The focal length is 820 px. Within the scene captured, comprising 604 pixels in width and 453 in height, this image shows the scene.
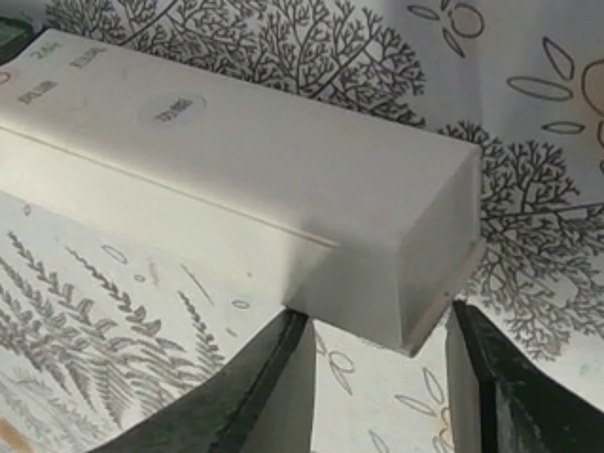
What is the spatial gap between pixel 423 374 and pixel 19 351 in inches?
7.82

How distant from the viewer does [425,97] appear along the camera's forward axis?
13.3 centimetres

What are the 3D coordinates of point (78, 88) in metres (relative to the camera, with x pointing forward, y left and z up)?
(0.163, 0.043, 0.027)

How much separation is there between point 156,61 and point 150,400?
15.1 centimetres

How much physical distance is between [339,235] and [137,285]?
11.9 cm

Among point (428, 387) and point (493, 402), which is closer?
point (493, 402)

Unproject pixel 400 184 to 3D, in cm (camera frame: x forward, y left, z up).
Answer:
(13.0, -1.6, 0.7)

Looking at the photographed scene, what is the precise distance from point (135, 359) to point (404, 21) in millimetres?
172

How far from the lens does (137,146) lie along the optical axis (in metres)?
0.147

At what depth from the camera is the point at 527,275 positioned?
0.472 ft

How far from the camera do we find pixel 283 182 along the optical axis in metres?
0.135

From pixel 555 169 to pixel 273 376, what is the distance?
2.19 inches

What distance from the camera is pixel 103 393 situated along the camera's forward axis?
302 mm

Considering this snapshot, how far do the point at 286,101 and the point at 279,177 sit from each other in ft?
0.059

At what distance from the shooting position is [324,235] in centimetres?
12.8

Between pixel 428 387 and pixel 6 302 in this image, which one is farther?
pixel 6 302

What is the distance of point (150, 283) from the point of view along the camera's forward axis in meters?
0.229

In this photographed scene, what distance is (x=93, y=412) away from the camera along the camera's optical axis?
12.62 inches

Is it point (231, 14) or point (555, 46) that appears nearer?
point (555, 46)

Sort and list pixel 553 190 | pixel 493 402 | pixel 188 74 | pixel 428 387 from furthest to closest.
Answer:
pixel 428 387
pixel 188 74
pixel 553 190
pixel 493 402

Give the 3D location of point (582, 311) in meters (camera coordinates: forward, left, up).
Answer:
(0.141, -0.050, -0.015)

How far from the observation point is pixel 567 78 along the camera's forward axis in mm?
115

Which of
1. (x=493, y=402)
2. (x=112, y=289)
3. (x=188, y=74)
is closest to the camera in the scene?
(x=493, y=402)
